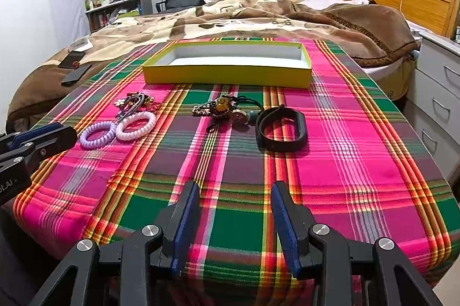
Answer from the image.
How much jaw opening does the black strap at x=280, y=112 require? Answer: 5.3 cm
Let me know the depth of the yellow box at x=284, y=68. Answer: 31.3 cm
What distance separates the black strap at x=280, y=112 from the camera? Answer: 25.6 cm
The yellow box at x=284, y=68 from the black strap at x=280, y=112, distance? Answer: 9.3 cm
